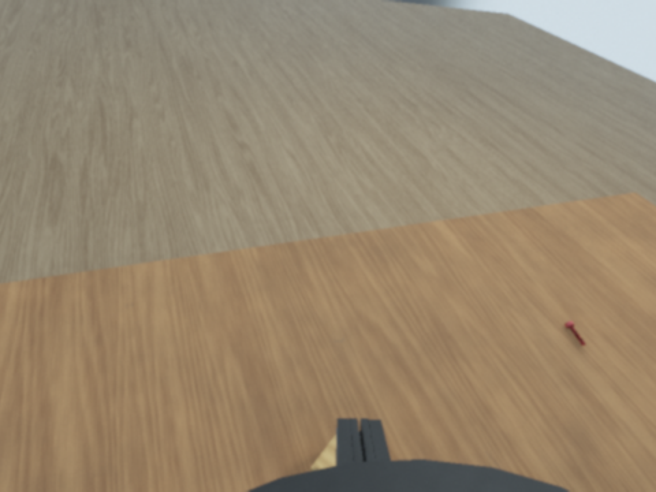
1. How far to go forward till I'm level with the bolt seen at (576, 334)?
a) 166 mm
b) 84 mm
a
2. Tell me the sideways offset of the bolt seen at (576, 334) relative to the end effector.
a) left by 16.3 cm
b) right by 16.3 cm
b
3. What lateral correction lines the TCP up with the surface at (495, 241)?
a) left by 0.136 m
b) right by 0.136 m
b
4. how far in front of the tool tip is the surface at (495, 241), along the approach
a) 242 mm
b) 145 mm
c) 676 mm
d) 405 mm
a
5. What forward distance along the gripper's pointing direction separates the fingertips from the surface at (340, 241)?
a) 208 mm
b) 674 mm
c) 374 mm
a
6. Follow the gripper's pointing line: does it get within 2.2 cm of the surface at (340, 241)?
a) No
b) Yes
a
